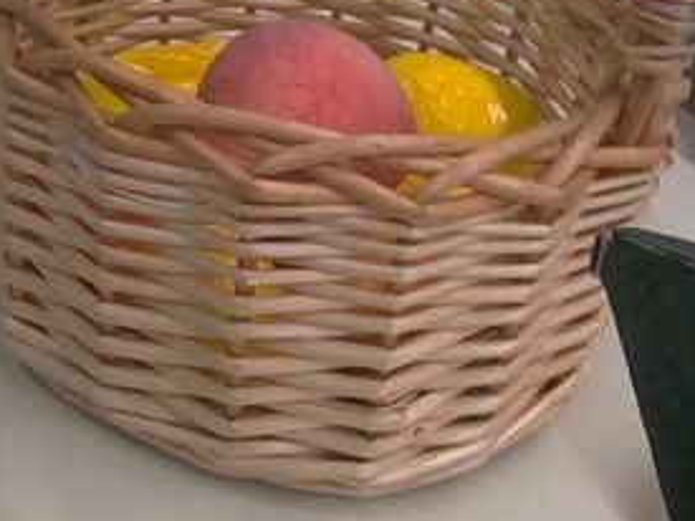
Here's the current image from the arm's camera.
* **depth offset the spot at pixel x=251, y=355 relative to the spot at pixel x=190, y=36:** -133 mm
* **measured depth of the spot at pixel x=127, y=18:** 345 mm
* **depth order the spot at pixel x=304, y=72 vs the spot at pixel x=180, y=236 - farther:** the spot at pixel x=304, y=72
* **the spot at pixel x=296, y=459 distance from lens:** 248 mm
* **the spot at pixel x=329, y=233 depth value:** 217 mm
